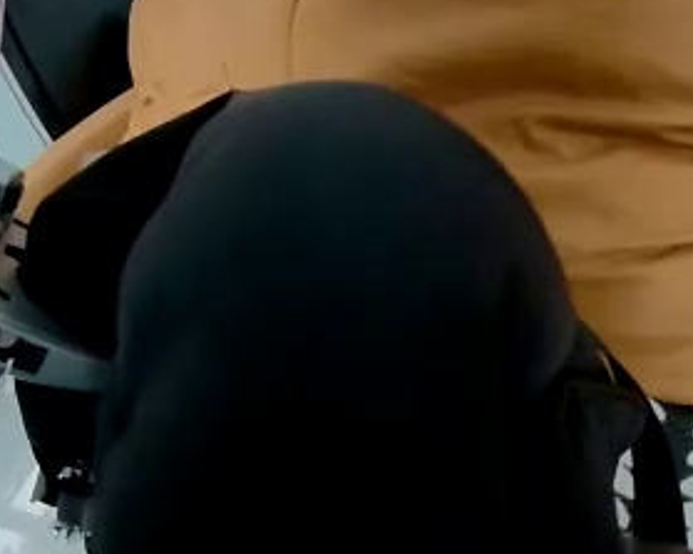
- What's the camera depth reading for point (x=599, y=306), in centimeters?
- 16.6 centimeters
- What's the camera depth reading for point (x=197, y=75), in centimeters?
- 54.4 centimeters
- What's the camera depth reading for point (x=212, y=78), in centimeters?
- 53.3 centimeters
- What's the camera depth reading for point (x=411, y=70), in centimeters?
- 25.3 centimeters
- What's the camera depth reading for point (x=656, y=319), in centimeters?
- 14.9 centimeters
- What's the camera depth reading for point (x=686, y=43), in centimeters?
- 12.8 centimeters
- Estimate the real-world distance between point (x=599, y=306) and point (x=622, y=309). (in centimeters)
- 1.2 centimeters
